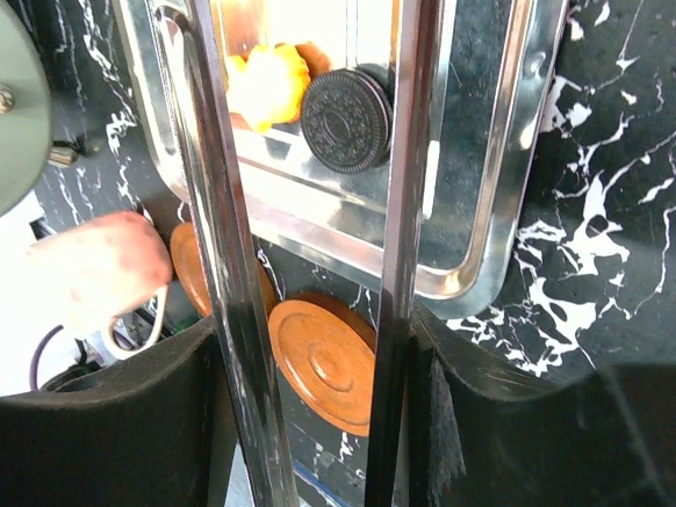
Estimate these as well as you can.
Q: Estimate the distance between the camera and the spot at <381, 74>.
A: ~0.191 metres
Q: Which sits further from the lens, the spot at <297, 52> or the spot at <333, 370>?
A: The spot at <333, 370>
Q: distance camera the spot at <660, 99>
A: ~0.135 metres
